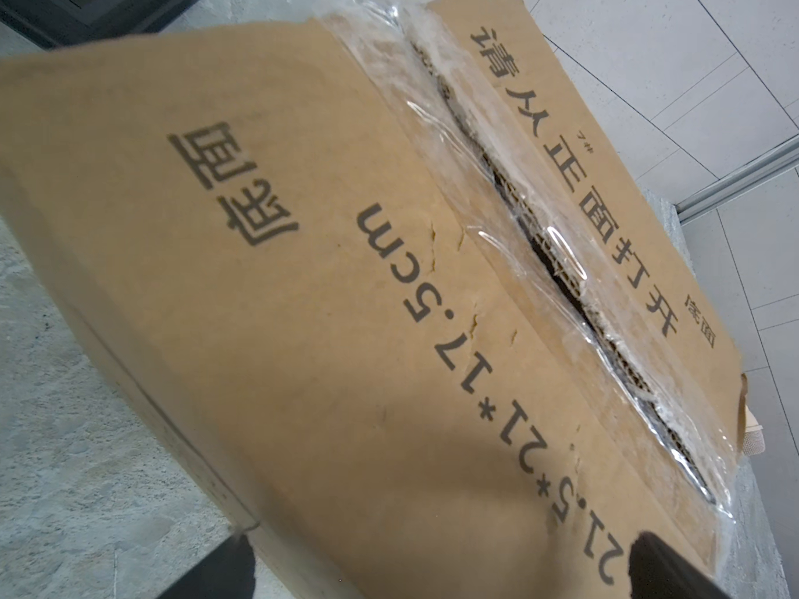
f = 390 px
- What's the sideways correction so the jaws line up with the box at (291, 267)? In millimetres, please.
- left by 32 millimetres
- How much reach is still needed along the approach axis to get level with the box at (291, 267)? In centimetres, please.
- 2.0 centimetres
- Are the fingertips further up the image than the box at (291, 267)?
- no
